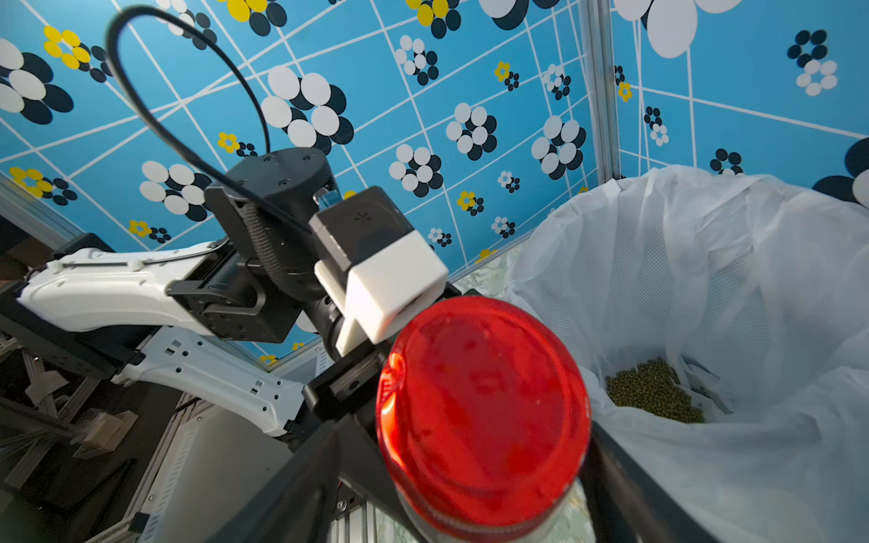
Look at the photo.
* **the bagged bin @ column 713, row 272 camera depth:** 30.5 cm
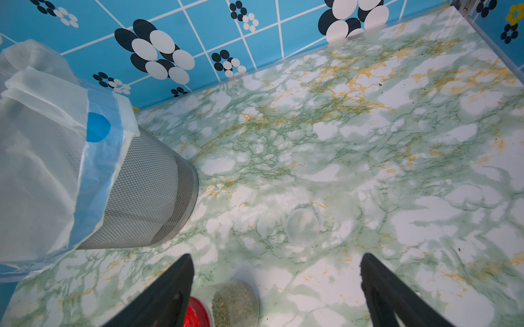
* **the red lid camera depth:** 17.6 cm
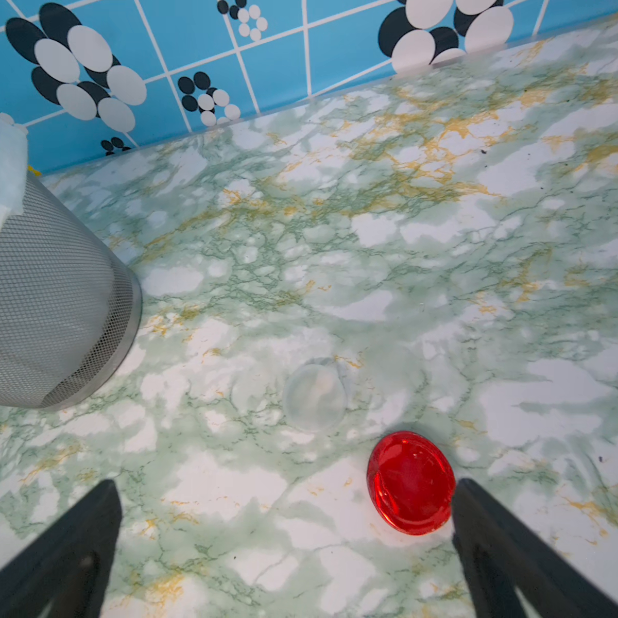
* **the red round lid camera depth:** 25.7 cm
